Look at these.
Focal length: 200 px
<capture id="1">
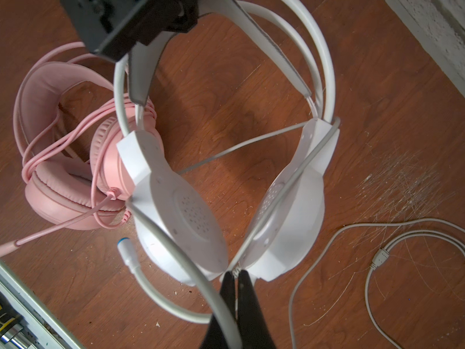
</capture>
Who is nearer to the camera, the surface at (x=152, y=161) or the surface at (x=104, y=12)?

the surface at (x=104, y=12)

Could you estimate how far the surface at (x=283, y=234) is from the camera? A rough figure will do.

5 inches

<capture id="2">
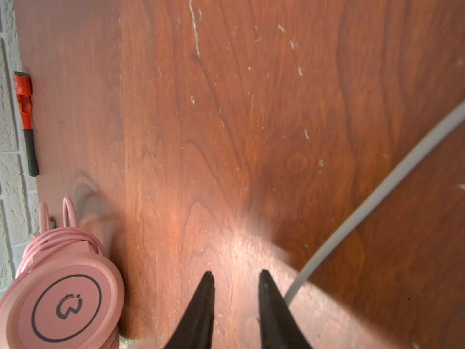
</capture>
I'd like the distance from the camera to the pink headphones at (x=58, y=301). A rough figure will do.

8 inches

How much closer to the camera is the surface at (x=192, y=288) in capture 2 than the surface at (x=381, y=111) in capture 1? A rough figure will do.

6 inches

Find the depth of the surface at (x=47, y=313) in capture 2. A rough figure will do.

7 inches

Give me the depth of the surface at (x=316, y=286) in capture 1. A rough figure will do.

13 inches

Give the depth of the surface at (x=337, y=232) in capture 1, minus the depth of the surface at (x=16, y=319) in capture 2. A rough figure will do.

6 inches

